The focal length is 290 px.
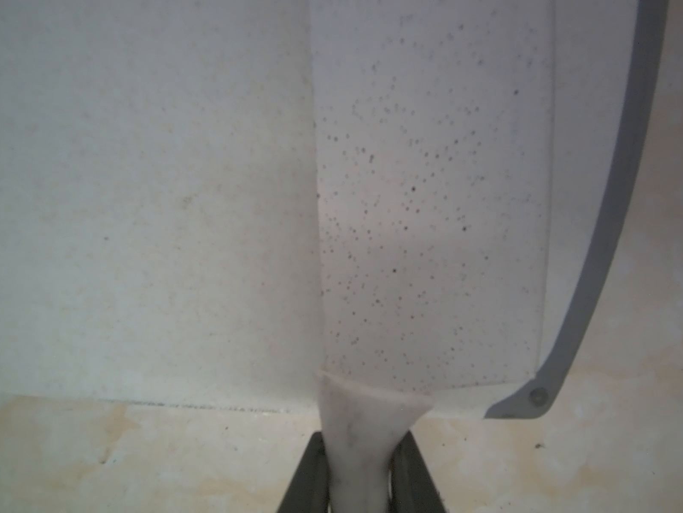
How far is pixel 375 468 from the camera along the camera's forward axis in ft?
0.247

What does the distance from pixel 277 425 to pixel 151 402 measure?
0.051 metres

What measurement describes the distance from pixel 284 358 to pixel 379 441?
0.171ft

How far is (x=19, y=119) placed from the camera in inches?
3.94

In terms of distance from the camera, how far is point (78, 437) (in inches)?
4.80

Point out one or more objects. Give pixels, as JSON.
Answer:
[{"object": "knife", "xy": [433, 199]}]

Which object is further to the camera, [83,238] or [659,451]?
[659,451]

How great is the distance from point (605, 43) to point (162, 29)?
151 millimetres

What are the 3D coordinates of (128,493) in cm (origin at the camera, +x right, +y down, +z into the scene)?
(-9.2, 9.6, 12.7)

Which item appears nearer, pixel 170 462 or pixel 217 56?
pixel 217 56

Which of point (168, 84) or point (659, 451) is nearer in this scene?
point (168, 84)

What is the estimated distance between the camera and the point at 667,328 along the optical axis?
0.383 feet

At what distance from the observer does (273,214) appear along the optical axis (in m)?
0.106

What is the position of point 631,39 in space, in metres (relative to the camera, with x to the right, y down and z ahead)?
(0.102, -0.071, 0.098)

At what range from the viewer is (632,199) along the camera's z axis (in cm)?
10.8

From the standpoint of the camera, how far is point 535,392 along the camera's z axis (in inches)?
4.66

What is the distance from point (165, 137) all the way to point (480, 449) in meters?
0.172

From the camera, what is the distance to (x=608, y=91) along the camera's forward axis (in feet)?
0.331
